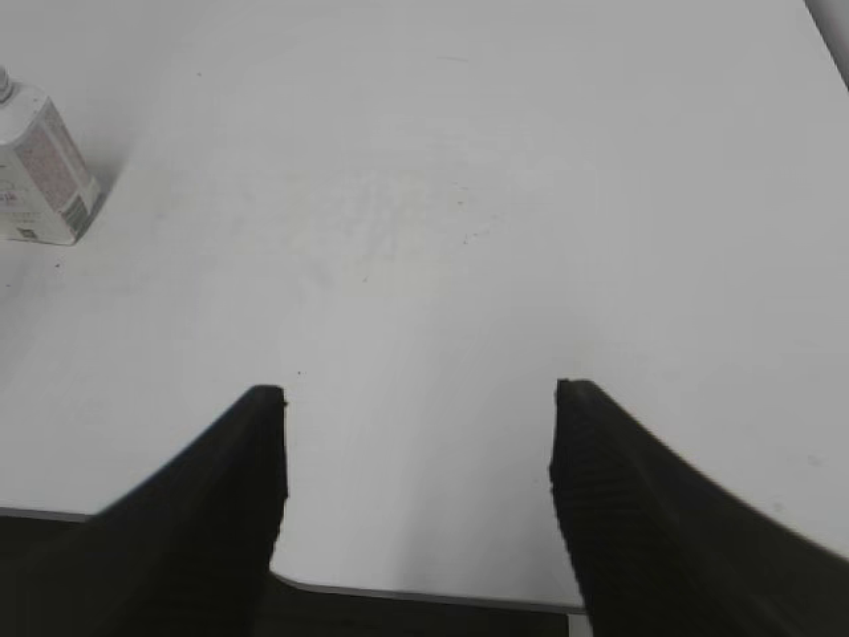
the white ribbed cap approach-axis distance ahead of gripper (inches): 11.4
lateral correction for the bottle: left
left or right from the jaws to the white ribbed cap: left
